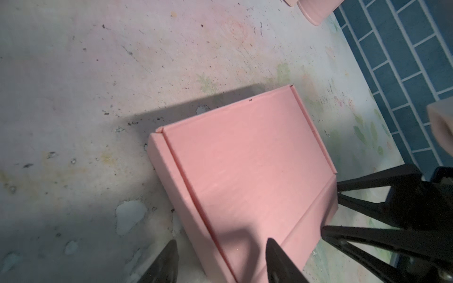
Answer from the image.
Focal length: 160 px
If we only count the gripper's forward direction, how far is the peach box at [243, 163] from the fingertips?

39 millimeters

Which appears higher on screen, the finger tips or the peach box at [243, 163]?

the peach box at [243, 163]

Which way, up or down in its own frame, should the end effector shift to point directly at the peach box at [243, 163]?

up

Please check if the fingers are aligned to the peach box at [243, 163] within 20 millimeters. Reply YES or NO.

NO

